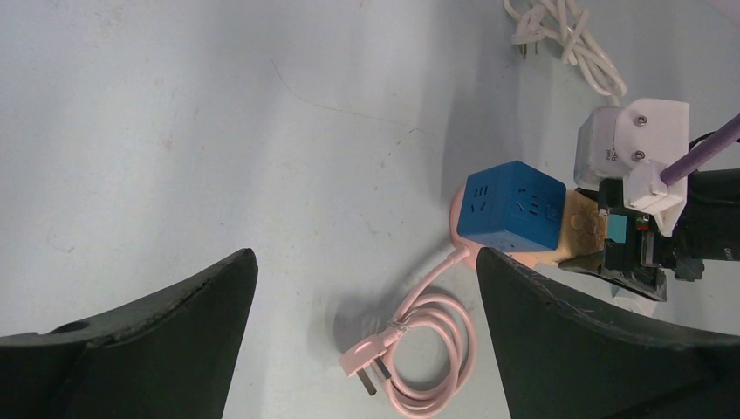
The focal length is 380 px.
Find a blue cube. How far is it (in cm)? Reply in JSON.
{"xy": [510, 222], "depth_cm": 28.1}
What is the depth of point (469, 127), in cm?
38.7
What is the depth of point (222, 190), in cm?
28.1
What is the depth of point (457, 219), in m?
0.363
